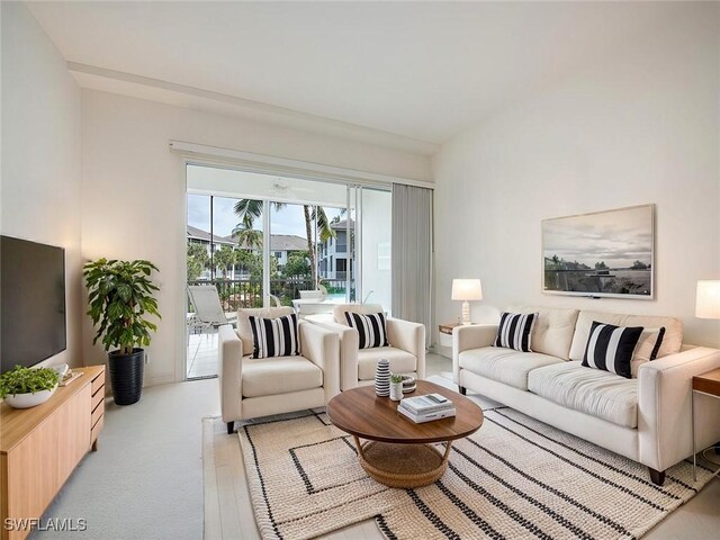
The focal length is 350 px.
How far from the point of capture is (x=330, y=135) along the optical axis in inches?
174

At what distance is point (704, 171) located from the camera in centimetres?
240

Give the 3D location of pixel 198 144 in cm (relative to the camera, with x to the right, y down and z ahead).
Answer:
(-171, -133, 372)

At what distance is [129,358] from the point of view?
10.1 feet

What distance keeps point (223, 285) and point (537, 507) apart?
3.77m

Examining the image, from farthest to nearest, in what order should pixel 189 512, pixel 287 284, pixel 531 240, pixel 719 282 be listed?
pixel 287 284 > pixel 531 240 > pixel 719 282 > pixel 189 512

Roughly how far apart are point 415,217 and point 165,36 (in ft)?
11.1

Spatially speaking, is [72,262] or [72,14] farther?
[72,262]

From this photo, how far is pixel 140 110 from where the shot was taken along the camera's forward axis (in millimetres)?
3506

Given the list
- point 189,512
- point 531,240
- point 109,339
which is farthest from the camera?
point 531,240

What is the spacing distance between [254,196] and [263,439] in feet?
9.72

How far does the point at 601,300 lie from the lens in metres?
3.05

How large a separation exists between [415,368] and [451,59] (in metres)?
2.73

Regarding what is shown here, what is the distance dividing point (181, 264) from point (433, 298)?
3.31m

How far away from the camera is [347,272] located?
4824 millimetres

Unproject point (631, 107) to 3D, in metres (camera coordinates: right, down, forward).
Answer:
(2.16, -1.29, 2.79)

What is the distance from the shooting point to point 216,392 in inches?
136

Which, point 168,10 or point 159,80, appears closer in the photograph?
point 168,10

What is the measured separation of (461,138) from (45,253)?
14.3 ft

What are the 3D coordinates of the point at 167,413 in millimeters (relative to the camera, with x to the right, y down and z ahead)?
(-1603, 1192, 2916)

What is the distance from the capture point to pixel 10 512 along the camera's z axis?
130 centimetres

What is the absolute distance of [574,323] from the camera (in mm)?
3020

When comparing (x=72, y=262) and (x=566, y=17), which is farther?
(x=72, y=262)
